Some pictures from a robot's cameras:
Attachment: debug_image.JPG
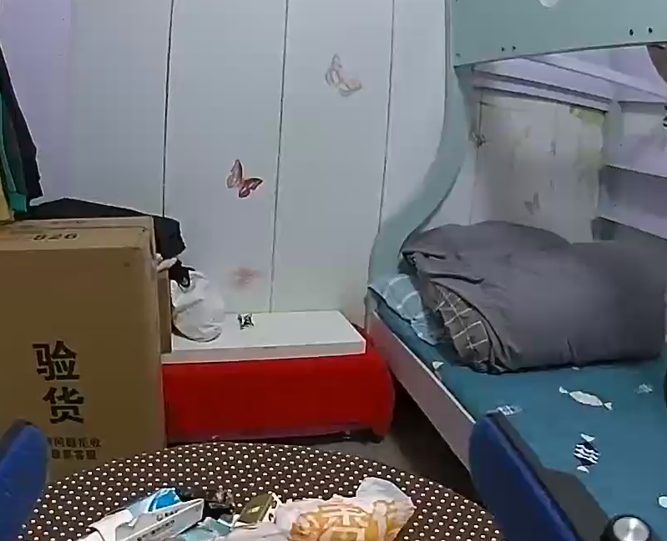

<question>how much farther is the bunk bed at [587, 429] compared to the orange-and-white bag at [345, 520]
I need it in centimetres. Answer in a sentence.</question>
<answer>The bunk bed at [587, 429] is 74 centimeters farther back.</answer>
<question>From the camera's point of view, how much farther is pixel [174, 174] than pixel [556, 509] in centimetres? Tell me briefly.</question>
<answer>162 centimeters more distance.</answer>
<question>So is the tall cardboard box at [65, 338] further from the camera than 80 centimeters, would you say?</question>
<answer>Yes.</answer>
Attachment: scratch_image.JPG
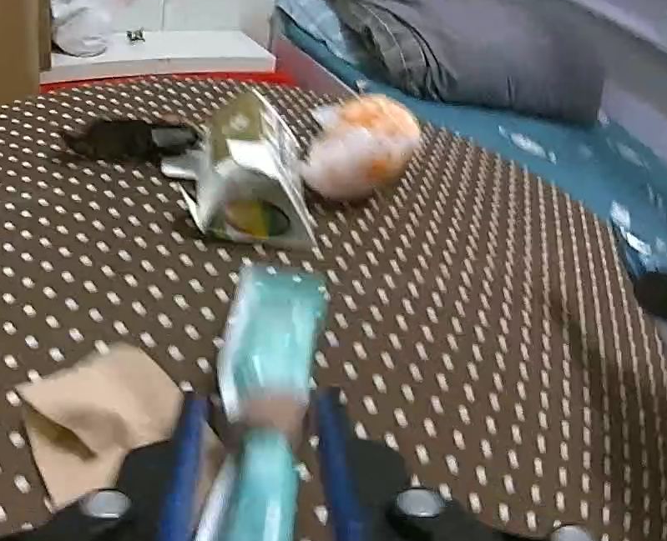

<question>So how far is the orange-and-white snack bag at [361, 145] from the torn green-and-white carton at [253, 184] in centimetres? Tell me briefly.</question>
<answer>Estimated: 6 centimeters.</answer>
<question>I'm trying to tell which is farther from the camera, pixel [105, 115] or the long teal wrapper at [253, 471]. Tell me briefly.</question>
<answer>pixel [105, 115]</answer>
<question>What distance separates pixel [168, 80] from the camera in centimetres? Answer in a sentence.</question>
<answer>The depth is 35 centimeters.</answer>
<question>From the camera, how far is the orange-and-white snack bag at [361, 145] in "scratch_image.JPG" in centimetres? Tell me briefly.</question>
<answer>Estimated at 24 centimeters.</answer>
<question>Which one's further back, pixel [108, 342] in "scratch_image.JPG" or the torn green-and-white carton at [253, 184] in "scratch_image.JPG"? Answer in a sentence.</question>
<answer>It would be the torn green-and-white carton at [253, 184] in "scratch_image.JPG".</answer>
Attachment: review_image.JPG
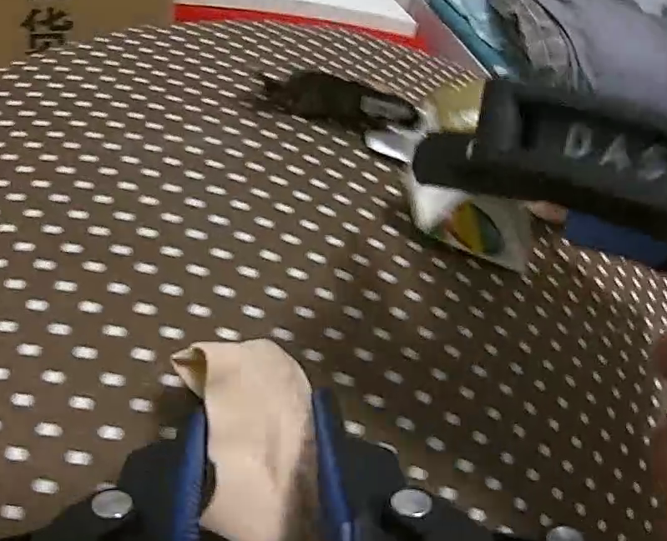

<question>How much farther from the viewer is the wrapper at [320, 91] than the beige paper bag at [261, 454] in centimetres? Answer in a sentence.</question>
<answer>It's 12 centimeters deeper.</answer>
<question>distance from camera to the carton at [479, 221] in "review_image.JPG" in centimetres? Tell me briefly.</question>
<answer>Roughly 22 centimeters.</answer>
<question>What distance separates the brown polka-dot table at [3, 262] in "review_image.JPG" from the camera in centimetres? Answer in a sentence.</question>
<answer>It's 15 centimeters away.</answer>
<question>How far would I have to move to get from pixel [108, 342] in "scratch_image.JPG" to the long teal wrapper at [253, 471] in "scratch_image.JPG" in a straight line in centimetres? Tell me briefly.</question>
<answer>Roughly 9 centimeters in a straight line.</answer>
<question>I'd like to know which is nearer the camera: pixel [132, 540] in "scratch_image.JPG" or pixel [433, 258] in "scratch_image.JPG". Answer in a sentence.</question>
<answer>The closer one is pixel [132, 540] in "scratch_image.JPG".</answer>
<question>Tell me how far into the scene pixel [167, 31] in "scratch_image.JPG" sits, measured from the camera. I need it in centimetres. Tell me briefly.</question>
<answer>Estimated at 146 centimeters.</answer>
